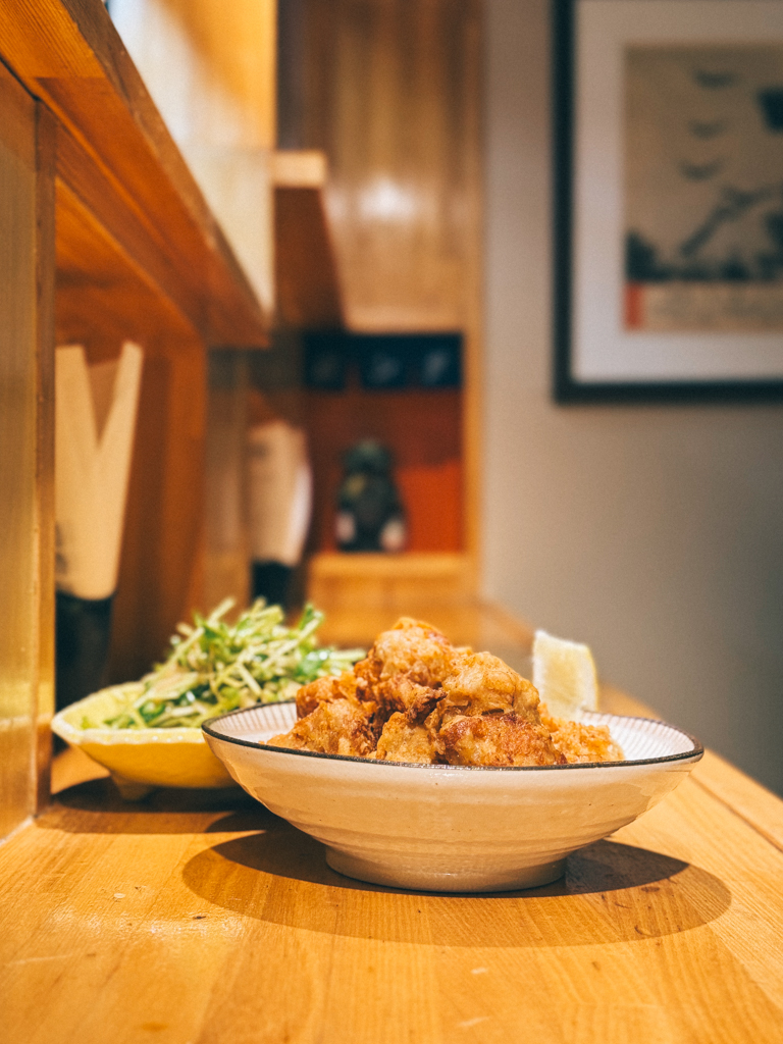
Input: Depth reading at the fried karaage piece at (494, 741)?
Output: 55.9 cm.
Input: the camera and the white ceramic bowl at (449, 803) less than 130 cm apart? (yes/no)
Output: Yes.
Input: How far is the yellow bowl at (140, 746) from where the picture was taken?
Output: 66.5 cm.
